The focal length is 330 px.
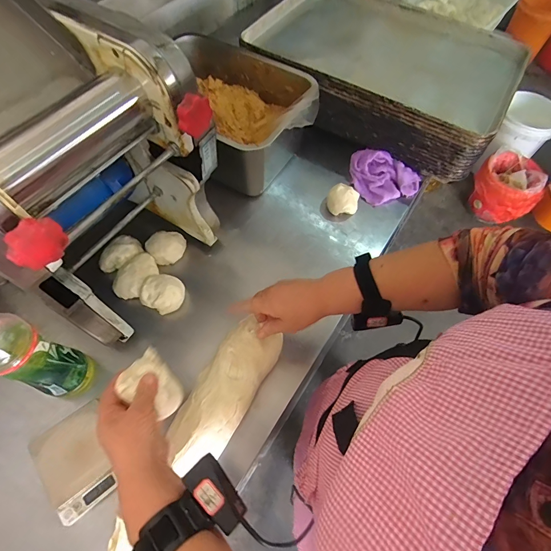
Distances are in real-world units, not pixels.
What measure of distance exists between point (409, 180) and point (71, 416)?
781mm

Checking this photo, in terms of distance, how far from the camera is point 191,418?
1.499ft

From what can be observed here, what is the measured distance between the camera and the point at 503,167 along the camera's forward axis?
5.628ft

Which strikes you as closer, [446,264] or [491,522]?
[491,522]

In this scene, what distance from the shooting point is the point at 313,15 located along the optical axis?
841mm

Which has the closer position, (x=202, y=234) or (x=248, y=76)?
(x=202, y=234)

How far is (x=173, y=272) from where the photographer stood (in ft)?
2.19

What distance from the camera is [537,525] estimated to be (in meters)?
0.16

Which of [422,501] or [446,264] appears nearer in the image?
[422,501]

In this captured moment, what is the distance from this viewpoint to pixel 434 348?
0.29 metres

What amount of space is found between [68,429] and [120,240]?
311 millimetres

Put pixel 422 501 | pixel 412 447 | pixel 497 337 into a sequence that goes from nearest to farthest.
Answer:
1. pixel 422 501
2. pixel 412 447
3. pixel 497 337

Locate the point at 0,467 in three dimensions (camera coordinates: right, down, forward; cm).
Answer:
(-38.4, 27.0, 48.0)

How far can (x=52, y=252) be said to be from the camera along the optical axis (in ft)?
1.00

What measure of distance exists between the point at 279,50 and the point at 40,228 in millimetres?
794

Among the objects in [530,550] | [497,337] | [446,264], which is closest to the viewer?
[530,550]

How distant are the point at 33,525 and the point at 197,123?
0.55 meters

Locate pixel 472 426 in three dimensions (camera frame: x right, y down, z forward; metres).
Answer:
(0.134, 0.103, 0.218)

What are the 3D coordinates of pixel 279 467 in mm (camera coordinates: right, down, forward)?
(16, 687, 1174)

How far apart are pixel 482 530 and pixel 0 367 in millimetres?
485

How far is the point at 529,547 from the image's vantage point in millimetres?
157

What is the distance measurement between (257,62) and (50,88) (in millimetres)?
467

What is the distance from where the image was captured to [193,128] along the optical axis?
379 mm
